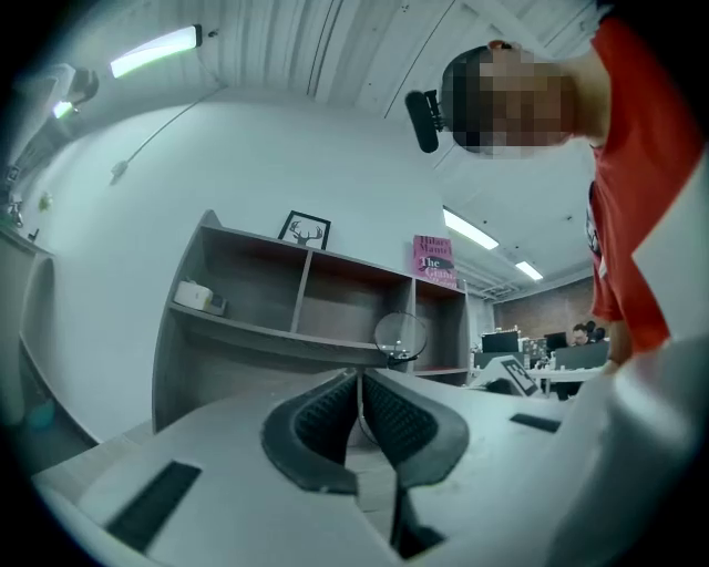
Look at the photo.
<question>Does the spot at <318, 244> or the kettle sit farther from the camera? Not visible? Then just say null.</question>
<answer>null</answer>
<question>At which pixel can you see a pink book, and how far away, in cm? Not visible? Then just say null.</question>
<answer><432, 258>, 62.7 cm</answer>
